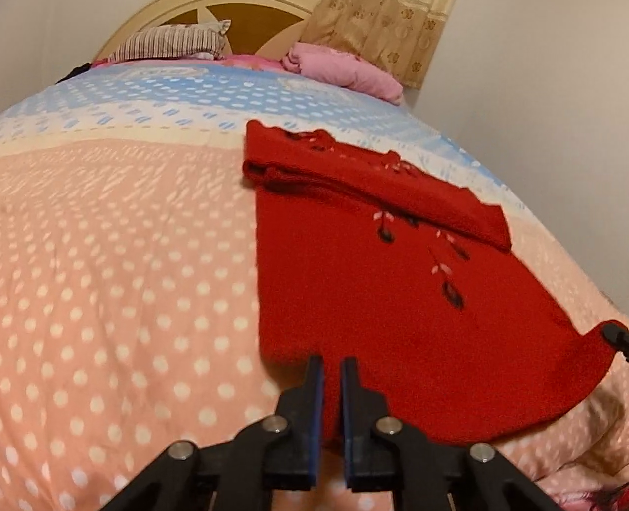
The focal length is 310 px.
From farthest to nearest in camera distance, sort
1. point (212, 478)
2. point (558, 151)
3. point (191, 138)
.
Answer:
point (558, 151), point (191, 138), point (212, 478)

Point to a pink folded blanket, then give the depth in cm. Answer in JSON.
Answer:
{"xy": [340, 70], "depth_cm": 118.4}

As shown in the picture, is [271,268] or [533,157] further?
[533,157]

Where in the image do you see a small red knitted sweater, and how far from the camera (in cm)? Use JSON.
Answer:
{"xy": [390, 308], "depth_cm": 20.9}

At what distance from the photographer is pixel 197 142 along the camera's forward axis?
371 mm

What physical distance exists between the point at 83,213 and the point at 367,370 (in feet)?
0.87

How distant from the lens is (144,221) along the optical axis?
0.23 meters

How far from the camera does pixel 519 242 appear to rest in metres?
0.42

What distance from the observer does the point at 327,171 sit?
0.32 m

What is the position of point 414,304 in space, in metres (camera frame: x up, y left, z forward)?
(-0.037, -0.076, 0.220)

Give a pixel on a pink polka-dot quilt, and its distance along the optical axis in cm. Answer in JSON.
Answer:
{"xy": [92, 298], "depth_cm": 15.7}

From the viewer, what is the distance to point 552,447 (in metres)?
0.15

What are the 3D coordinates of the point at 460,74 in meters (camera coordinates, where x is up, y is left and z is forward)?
(1.297, -0.977, 1.657)

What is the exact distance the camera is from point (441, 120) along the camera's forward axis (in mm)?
1897

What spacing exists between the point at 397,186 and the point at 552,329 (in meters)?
0.25

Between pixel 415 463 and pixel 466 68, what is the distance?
7.607 ft

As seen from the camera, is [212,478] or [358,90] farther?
[358,90]

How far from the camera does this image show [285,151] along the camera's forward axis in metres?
0.33

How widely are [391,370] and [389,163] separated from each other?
39.2 cm

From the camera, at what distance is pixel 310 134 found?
18.67 inches

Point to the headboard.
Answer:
[221, 0]

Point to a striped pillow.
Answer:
[172, 42]
